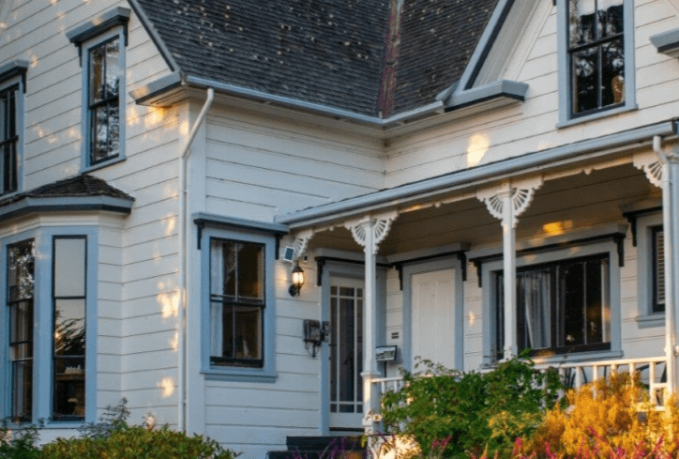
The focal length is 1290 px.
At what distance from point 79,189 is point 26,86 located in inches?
125

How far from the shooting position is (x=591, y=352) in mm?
15721

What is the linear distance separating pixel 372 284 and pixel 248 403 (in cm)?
222

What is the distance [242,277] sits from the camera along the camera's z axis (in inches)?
658

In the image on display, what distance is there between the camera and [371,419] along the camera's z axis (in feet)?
50.1

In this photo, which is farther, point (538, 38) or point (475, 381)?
point (538, 38)

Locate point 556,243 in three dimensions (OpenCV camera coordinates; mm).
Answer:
(2749, 178, 16374)

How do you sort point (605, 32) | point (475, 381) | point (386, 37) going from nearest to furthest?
point (475, 381) → point (605, 32) → point (386, 37)

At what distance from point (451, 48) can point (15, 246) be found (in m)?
6.71

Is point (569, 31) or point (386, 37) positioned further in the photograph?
point (386, 37)

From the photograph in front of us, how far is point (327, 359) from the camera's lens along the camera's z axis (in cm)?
1738

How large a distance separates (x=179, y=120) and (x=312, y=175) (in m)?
2.11

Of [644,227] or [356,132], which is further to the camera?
[356,132]

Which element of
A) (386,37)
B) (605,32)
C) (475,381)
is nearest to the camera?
(475,381)

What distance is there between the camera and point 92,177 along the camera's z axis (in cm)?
1767

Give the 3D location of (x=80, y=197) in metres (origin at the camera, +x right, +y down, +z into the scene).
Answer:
(-3.35, -0.41, 16.76)

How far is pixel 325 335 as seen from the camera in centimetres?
1731

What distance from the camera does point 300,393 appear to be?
16970 mm

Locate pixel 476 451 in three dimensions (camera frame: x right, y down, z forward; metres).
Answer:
(1.39, 2.25, 13.06)

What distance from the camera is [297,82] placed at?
688 inches

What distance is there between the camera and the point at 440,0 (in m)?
20.2

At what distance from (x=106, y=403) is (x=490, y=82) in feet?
21.4

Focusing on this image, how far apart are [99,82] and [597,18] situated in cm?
686
